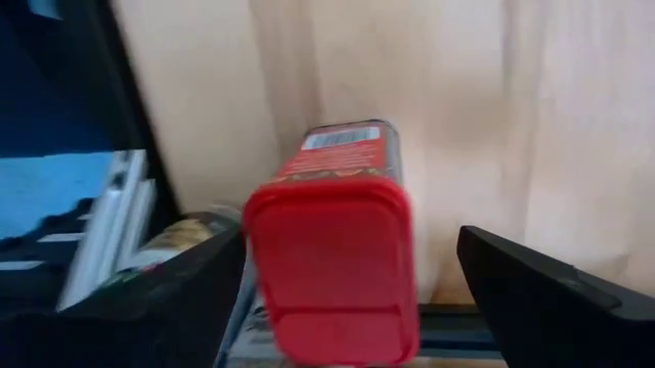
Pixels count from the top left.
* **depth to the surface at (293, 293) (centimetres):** 10.3
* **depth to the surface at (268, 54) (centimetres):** 15.4
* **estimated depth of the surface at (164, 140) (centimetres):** 18.3
